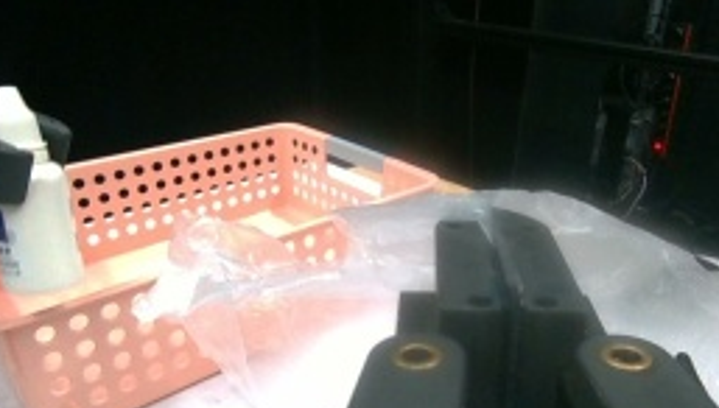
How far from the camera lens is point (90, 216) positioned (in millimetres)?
503

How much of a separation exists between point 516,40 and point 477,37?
0.360ft

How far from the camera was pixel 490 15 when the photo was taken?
1.448m

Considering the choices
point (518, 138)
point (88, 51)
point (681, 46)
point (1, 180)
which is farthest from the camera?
point (681, 46)

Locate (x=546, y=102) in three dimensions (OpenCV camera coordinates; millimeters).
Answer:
(486, -263, 1541)

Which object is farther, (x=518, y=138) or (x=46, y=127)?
(x=518, y=138)

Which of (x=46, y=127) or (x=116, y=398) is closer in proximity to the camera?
(x=46, y=127)

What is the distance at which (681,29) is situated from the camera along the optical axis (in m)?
1.825

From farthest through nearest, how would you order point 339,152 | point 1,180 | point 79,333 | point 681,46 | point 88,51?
1. point 681,46
2. point 88,51
3. point 339,152
4. point 79,333
5. point 1,180

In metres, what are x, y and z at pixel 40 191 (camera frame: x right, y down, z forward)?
(-0.126, -0.004, 0.261)

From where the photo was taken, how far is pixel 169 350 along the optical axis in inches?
13.47

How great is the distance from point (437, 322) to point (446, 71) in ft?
4.807

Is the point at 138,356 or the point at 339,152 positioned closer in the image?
the point at 138,356

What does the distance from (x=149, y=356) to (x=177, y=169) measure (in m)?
0.231

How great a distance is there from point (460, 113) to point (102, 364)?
4.349 feet

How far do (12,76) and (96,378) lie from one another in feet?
3.030

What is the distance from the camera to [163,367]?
0.344m

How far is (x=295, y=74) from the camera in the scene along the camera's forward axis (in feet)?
4.880

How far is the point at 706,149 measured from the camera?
1720 millimetres

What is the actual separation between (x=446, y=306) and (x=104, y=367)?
0.288m

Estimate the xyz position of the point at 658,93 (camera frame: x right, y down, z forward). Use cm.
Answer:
(94.8, -35.2, 184.3)

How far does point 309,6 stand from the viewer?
1467 millimetres

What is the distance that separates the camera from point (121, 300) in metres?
0.316
